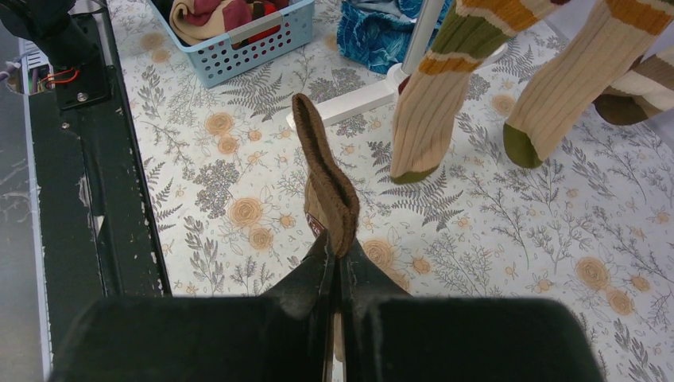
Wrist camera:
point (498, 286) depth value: 40.6 cm.
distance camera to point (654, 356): 37.6 cm.
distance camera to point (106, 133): 48.3 cm.
